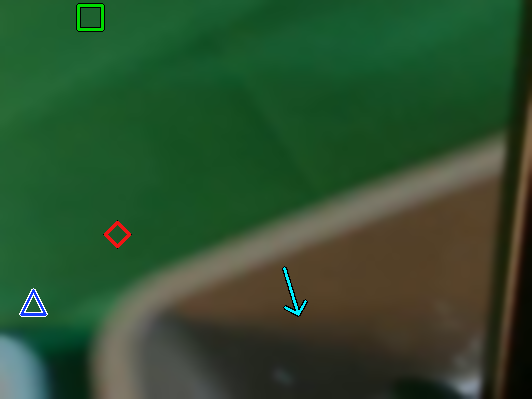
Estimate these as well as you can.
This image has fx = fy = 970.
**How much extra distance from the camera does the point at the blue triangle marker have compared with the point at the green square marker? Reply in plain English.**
Looks like 73 millimeters.

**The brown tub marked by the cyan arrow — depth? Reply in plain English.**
Estimated at 345 millimeters.

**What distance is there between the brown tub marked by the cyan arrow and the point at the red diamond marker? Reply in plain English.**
It's about 70 millimeters.

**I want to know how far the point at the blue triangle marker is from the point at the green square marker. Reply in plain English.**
120 millimeters or so.

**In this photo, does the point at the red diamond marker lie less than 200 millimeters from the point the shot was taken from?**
no

